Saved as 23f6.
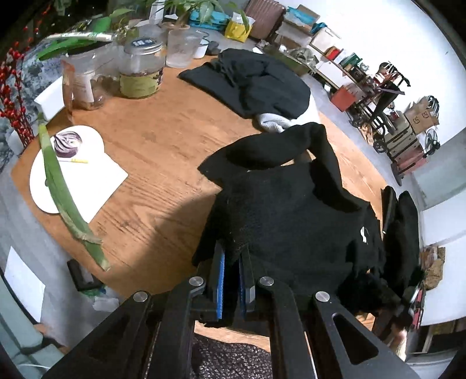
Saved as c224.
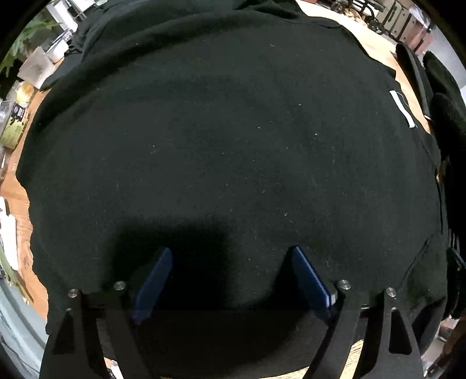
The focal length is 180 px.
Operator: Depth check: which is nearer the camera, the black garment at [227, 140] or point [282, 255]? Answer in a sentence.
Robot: That's point [282, 255].
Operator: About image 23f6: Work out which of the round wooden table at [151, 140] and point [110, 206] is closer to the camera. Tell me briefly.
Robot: Point [110, 206], I think.
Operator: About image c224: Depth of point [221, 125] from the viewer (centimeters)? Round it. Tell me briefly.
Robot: Approximately 16 centimetres.
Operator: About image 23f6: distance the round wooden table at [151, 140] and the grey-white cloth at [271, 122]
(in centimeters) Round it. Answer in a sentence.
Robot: They're about 24 centimetres apart.
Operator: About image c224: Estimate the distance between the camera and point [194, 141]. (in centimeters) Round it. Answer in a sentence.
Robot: It's 16 centimetres away.
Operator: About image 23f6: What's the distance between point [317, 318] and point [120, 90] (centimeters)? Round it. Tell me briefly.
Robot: Best guess: 43 centimetres.
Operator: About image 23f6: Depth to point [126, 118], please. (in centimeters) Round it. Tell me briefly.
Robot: Close to 26 centimetres.
